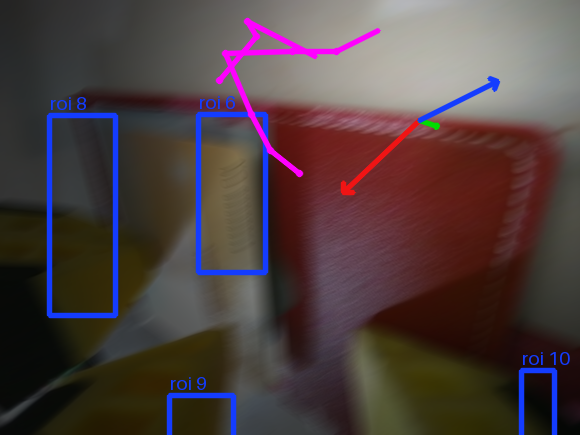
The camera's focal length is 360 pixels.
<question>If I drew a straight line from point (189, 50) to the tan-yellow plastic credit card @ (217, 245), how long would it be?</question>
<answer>56 millimetres</answer>
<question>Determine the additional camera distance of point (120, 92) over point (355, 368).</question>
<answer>37 millimetres</answer>
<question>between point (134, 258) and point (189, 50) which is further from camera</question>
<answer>point (134, 258)</answer>
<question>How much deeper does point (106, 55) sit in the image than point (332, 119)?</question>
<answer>51 millimetres</answer>
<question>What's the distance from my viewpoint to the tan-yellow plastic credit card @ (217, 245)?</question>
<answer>107 millimetres</answer>
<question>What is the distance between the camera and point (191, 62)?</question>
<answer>100 millimetres</answer>
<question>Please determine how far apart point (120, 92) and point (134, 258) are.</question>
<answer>59 millimetres</answer>
